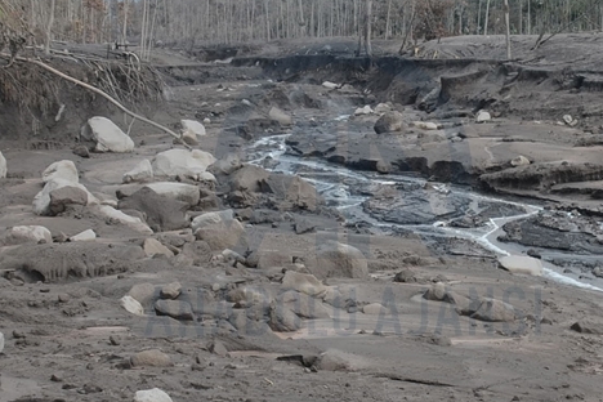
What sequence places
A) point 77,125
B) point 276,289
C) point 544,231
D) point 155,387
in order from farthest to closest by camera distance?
point 77,125 > point 544,231 > point 276,289 > point 155,387

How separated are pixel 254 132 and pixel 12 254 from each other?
1940 centimetres

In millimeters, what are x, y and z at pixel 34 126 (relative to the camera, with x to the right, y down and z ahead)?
(-5537, -1544, 17130)

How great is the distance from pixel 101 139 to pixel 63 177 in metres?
4.88

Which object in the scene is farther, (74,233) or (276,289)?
(74,233)

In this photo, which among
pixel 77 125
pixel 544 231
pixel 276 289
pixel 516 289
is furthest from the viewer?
pixel 77 125

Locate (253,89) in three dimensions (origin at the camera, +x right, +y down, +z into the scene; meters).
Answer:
(-2.18, -5.08, 37.03)

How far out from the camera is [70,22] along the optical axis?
78.6 ft

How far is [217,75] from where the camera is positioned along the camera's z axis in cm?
4417

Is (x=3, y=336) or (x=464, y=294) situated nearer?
(x=3, y=336)

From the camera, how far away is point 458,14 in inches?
2112

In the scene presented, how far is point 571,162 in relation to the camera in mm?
16768

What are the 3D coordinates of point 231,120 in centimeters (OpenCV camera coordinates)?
(-241, -279, 2815)

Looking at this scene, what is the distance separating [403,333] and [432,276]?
2.61 meters

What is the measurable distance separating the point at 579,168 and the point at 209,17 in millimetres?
55255

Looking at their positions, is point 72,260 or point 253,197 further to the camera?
point 253,197

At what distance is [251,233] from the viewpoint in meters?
11.4

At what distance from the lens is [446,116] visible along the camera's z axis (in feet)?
90.8

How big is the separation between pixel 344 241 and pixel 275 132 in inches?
655

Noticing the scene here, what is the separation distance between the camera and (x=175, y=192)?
40.6ft

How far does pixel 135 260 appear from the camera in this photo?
8.45m

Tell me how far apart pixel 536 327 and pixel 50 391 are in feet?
15.6

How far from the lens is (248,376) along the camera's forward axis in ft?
17.8
